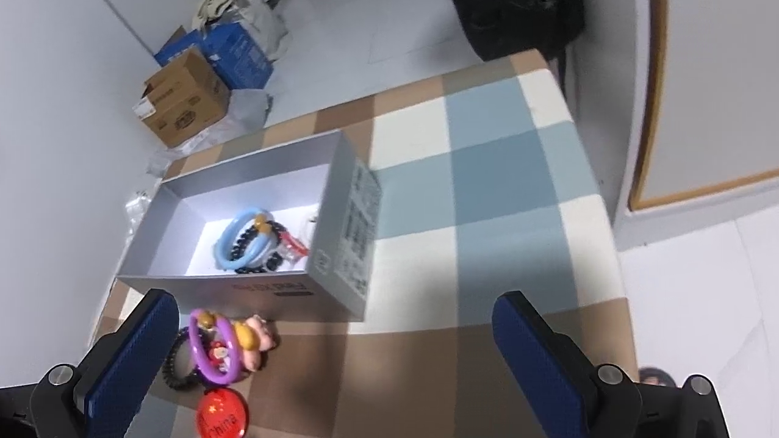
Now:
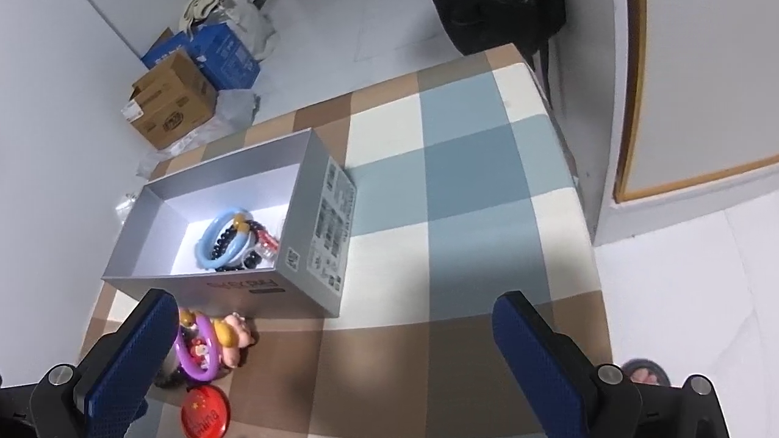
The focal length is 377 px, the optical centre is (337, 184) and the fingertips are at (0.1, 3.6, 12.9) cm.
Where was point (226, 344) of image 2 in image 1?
[247, 347]
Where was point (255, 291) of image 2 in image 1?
[281, 293]
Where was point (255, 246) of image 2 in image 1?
[278, 247]
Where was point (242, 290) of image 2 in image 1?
[266, 292]
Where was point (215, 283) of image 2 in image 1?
[240, 285]
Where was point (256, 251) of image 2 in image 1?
[278, 253]
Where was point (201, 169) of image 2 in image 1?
[220, 169]
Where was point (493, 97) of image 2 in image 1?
[519, 103]
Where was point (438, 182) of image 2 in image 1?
[465, 186]
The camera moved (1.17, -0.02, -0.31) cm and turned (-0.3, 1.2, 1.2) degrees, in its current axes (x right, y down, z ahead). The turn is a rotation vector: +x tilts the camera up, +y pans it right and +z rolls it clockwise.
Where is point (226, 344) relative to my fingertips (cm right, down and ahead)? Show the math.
In image 1: (247, 347)
Lens distortion: too large to triangulate
Depth by eye: about 20.5 cm
Right of the camera: about -6.7 cm
Down from the camera: about 9.7 cm
From the fingertips = (right, down, depth) - fingertips = (-6.7, 9.7, 20.5) - (0.1, 3.6, 12.9) = (-6.8, 6.1, 7.6) cm
Between the fingers? no
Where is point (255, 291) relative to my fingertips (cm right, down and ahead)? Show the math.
In image 1: (281, 293)
Lens distortion: too large to triangulate
Depth by eye: about 19.3 cm
Right of the camera: about -4.4 cm
Down from the camera: about 5.7 cm
From the fingertips = (right, down, depth) - fingertips = (-4.4, 5.7, 19.3) - (0.1, 3.6, 12.9) = (-4.5, 2.1, 6.4) cm
Between the fingers? no
